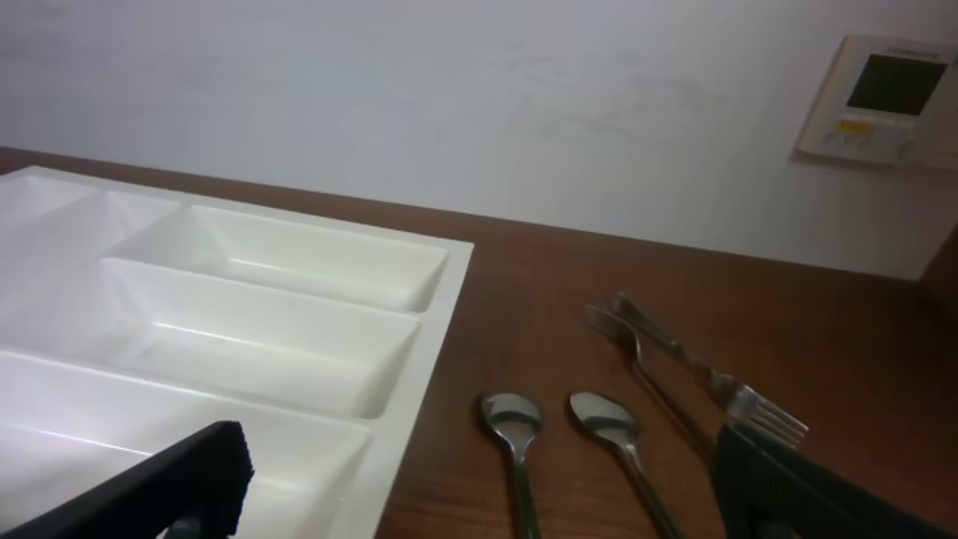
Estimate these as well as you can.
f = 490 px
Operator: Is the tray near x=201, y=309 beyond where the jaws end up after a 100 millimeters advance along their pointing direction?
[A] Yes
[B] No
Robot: A
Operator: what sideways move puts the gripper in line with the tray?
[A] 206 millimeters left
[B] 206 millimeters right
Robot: A
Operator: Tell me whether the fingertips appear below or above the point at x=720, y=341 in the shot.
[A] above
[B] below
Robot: B
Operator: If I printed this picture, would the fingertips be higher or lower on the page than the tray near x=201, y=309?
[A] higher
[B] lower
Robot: B
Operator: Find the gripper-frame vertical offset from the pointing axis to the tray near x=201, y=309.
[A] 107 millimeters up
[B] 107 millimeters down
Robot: B
